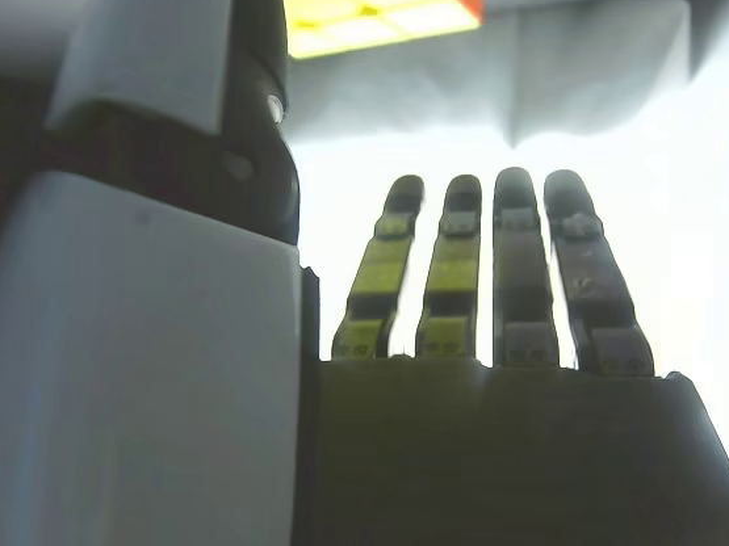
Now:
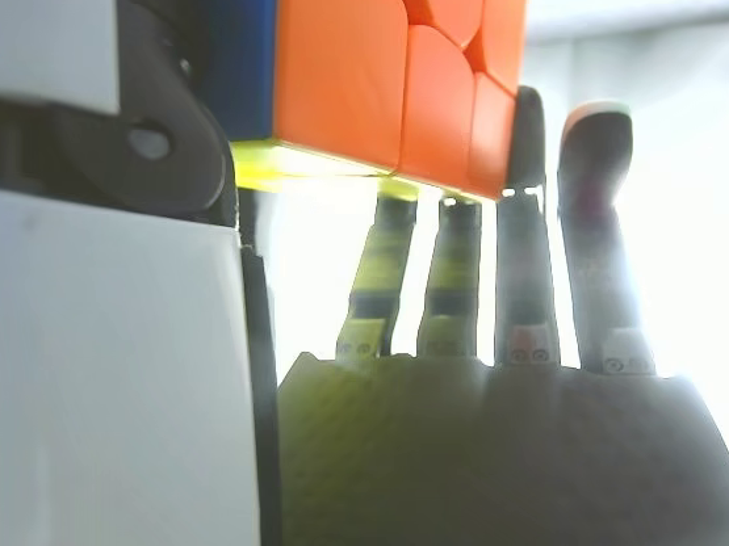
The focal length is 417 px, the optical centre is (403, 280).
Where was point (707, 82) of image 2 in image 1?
[642, 53]
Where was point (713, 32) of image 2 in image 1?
[647, 3]
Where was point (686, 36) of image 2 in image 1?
[622, 8]
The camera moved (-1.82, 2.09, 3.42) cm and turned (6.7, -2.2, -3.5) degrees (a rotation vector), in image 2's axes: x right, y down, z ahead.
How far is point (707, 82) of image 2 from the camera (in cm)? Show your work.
In image 1: (642, 53)
Lens distortion: too large to triangulate
Estimated depth ≈ 33.4 cm
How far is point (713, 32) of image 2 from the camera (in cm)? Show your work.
In image 1: (647, 3)
Lens distortion: too large to triangulate
Estimated depth ≈ 32.6 cm
